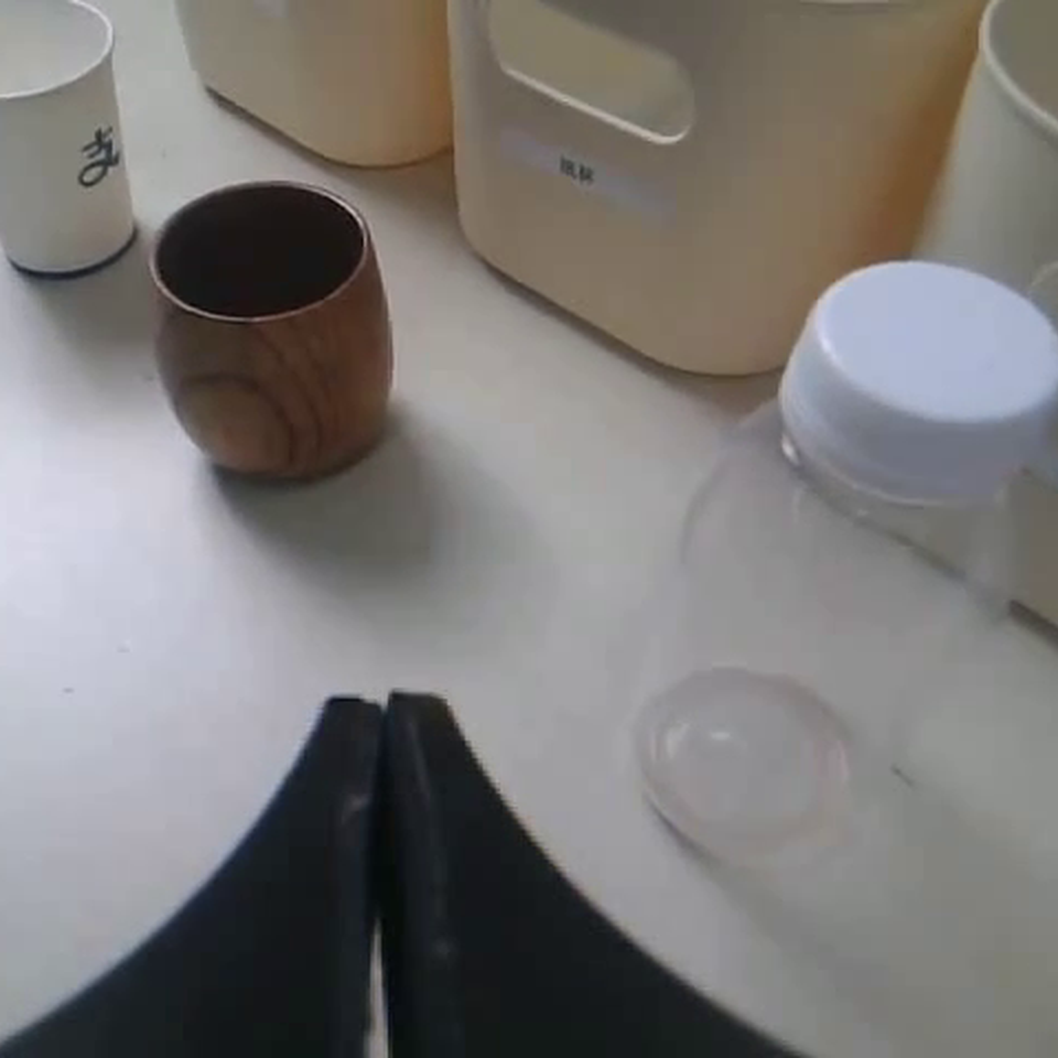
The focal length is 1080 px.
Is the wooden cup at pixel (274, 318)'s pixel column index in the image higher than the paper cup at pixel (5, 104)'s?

yes

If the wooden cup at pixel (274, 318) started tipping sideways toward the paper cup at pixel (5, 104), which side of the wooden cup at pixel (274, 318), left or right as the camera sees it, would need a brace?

left

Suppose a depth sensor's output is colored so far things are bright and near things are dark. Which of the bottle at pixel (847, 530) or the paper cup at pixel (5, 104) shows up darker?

the bottle

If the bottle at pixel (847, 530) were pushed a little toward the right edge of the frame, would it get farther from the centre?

yes

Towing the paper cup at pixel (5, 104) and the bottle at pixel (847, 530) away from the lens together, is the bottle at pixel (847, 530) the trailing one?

yes

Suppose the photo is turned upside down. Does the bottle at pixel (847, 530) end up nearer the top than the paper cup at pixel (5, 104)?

yes

